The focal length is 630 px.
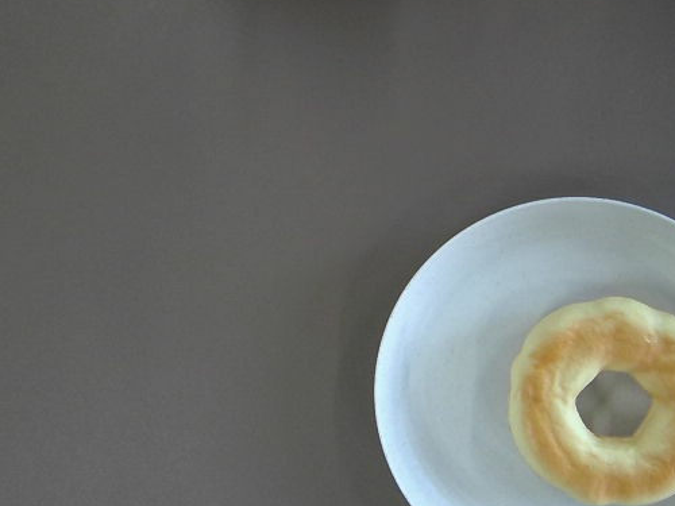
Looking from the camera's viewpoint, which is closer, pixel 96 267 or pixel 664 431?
pixel 664 431

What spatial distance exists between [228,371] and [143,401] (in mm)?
51

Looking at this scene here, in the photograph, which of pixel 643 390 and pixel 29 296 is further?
pixel 29 296

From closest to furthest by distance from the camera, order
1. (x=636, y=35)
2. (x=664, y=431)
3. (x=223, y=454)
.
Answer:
(x=664, y=431) → (x=636, y=35) → (x=223, y=454)

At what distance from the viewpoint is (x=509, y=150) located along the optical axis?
321 millimetres

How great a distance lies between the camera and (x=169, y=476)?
0.35m

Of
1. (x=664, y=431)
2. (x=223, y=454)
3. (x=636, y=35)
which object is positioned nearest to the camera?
(x=664, y=431)

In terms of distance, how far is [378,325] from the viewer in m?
0.34

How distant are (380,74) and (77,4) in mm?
177

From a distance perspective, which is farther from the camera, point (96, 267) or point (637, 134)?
point (96, 267)

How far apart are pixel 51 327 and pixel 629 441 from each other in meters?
0.31

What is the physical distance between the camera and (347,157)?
33.5 centimetres

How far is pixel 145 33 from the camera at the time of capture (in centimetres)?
35.2

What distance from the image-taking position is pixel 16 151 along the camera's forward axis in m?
0.36

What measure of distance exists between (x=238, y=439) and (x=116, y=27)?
0.24 meters

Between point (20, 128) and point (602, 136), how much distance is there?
0.32 metres

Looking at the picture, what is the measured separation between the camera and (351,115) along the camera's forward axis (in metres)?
0.33

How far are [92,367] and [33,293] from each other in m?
0.06

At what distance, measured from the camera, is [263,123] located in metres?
0.34

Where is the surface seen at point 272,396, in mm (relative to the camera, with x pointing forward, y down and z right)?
(343, 77, -35)

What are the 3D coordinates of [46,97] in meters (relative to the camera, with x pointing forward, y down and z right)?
(0.362, -0.088, -0.164)

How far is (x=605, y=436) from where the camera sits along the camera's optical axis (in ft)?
1.02

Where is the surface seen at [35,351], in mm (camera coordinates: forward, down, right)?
(364, 56, -170)
